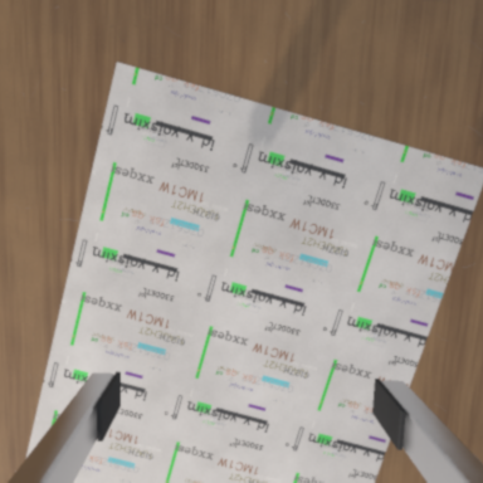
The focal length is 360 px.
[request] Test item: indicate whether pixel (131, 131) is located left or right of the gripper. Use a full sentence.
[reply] For alignment with pixel (131, 131), the direction of travel is left.
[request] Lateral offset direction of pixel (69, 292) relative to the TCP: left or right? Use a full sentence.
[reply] Relative to the end effector, pixel (69, 292) falls on the left.
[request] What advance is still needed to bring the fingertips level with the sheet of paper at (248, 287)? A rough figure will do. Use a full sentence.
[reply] Counting only the direction the gripper points, the sheet of paper at (248, 287) is ahead of the jaw tips by 6 cm.
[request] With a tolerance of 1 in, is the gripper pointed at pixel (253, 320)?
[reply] yep
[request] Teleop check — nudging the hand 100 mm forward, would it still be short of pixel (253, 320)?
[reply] nope
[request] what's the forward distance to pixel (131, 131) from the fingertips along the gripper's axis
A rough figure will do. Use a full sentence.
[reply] The axial distance from the jaws to pixel (131, 131) is 6 cm.
